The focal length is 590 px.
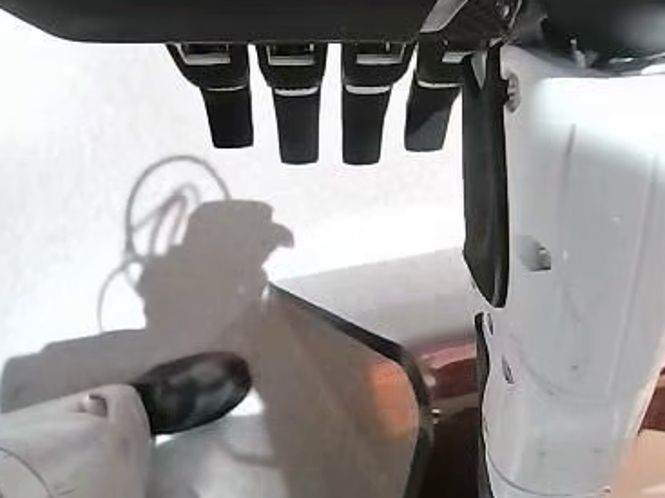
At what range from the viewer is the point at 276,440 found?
58.7 centimetres

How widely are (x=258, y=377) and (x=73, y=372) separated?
167mm

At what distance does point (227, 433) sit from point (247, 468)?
0.123 ft

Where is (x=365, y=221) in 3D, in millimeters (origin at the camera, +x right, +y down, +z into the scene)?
(35, -30, 633)

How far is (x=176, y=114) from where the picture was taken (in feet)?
1.941

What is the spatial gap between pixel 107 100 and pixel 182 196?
0.120 meters

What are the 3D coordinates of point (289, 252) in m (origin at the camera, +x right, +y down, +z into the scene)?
(-0.045, 0.003, 0.608)

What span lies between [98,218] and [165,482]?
0.251 m

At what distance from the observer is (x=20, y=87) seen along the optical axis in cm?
55.3

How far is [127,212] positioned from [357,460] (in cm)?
33.3

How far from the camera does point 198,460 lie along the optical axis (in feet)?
1.857

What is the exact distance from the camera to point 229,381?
55.5 centimetres

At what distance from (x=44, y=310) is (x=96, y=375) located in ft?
0.249

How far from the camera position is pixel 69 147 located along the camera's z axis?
1.838 feet

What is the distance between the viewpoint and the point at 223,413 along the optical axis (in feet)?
1.842

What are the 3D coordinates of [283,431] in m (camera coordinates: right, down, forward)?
(-0.048, 0.176, 0.590)

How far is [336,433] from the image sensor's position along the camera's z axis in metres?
0.603

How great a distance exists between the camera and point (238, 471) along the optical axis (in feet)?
1.887
